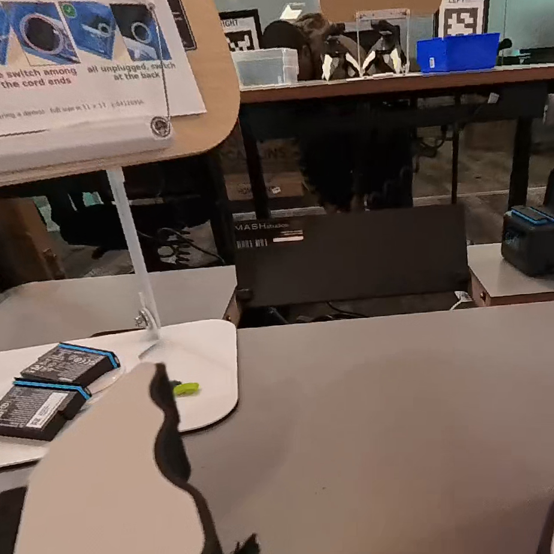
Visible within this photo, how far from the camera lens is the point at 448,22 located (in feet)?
7.911

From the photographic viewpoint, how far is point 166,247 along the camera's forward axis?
229.5 centimetres

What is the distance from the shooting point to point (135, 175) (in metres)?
1.746

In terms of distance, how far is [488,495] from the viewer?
8.44 inches

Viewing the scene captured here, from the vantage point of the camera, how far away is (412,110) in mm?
1585

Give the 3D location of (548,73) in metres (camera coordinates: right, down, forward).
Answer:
(0.818, -0.584, 1.458)

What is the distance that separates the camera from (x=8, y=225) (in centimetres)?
276.6

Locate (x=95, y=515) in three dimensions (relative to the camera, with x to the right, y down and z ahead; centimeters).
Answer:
(-2.8, 3.9, 7.8)

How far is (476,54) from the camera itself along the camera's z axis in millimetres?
1801

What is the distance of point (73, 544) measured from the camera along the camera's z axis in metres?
0.073

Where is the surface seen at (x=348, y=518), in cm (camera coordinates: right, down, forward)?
(3.6, 12.1, 22.0)

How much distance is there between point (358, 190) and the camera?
1.788m
